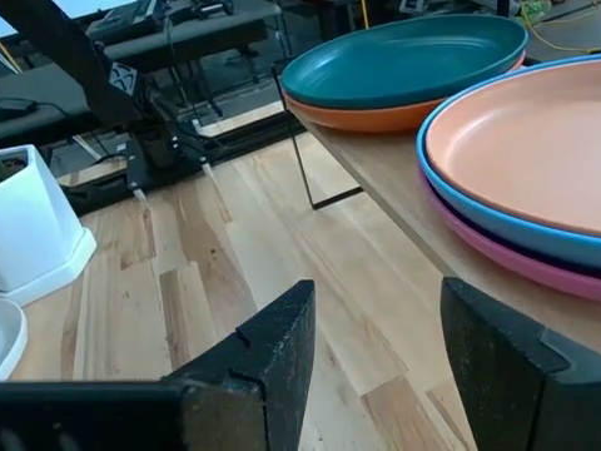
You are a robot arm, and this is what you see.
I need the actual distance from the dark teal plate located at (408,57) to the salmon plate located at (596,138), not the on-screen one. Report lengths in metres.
~0.196 m
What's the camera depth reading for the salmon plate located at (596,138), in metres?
~0.206 m
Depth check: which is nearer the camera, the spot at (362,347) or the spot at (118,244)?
the spot at (362,347)
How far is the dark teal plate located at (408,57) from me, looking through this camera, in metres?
~0.360 m
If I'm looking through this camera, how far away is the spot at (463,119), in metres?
~0.236 m
